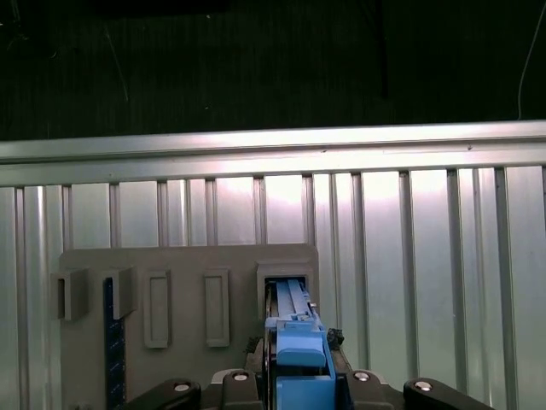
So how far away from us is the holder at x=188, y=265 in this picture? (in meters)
approx. 0.266 meters

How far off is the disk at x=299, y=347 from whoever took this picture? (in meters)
approx. 0.116 meters

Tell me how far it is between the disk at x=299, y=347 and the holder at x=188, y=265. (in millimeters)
approx. 168 millimeters

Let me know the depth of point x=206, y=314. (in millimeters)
approx. 259 millimeters

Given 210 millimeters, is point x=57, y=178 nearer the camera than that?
no

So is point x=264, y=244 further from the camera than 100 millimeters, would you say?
yes

